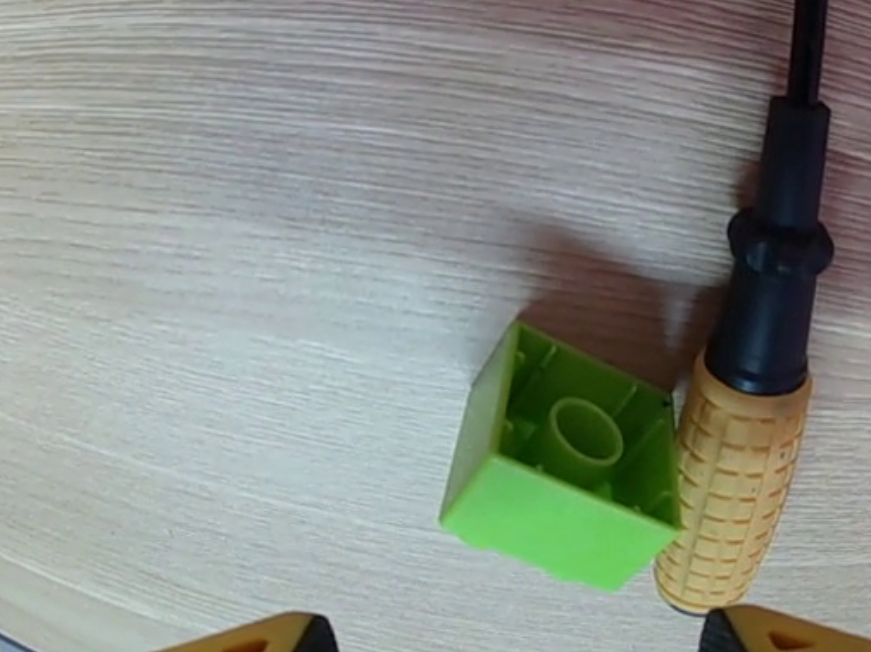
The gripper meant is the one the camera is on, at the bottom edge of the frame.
Before grasping the screwdriver at pixel 737,478, does the gripper need to go left? Return a boolean.
false
Is the gripper going to be short of the screwdriver at pixel 737,478 even after moving 1 centimetre in the direction it points? Return a boolean.
true
What horizontal-and-vertical displacement aligns the gripper with the green lego at pixel 563,456?
right: 0.5 centimetres, up: 1.8 centimetres
